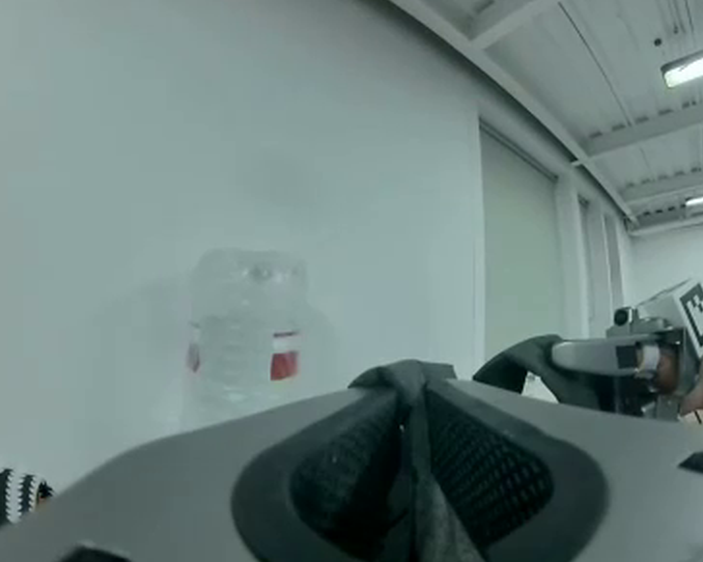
Q1. From the surface at x=644, y=269, how far is the surface at x=489, y=35? Give it in metres.
A1. Around 5.022 m.

Q2. am i right that the surface at x=618, y=194 is further from camera than the surface at x=644, y=269
A2. No.

Q3. Farther one, the surface at x=292, y=22 or the surface at x=489, y=35?
A3. The surface at x=489, y=35.

Q4. Can you tell how far the surface at x=435, y=275 is from the camera? Give it in metres.
A4. Around 1.215 m.

